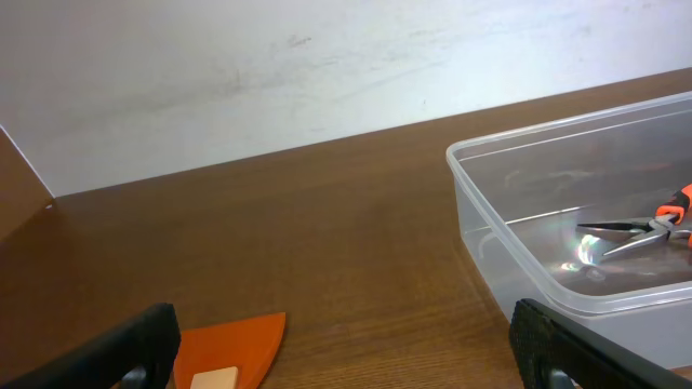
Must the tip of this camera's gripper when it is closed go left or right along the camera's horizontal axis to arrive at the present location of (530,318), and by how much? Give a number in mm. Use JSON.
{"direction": "right", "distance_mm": 46}

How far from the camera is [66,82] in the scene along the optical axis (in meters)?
0.543

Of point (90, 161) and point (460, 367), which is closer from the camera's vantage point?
point (460, 367)

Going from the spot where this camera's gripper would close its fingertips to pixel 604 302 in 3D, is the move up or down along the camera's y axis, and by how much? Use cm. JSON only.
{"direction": "down", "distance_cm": 1.8}

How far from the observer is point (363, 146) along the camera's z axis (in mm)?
572

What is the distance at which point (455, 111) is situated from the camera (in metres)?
0.606

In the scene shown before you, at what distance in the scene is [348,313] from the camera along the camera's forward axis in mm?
301

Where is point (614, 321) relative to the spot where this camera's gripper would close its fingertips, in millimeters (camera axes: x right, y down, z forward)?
(138, 31, 83)

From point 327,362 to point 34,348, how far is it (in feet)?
0.973

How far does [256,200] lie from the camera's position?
19.41 inches

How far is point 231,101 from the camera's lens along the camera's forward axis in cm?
57.1

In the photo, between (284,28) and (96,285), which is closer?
(96,285)

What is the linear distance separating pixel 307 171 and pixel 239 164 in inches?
5.66

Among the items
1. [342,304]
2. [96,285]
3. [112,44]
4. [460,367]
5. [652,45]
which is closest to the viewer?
[460,367]

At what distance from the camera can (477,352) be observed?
0.822 feet

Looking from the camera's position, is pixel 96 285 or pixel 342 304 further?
pixel 96 285

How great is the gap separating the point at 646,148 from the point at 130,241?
0.593m

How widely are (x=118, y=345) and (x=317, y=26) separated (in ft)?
1.759

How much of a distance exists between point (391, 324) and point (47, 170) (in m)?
0.668

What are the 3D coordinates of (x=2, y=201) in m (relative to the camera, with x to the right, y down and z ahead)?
(-0.552, 0.010, 0.557)

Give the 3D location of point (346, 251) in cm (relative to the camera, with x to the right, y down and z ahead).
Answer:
(-0.1, 5.8, 36.8)

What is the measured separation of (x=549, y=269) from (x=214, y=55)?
0.526m

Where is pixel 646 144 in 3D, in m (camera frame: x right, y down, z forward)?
(0.273, -0.047, 0.318)

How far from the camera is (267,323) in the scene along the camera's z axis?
0.301 meters

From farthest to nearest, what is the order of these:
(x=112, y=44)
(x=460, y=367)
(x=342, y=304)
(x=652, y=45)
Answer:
1. (x=652, y=45)
2. (x=112, y=44)
3. (x=342, y=304)
4. (x=460, y=367)

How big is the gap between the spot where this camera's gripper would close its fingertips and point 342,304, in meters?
0.225

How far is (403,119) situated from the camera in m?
0.606
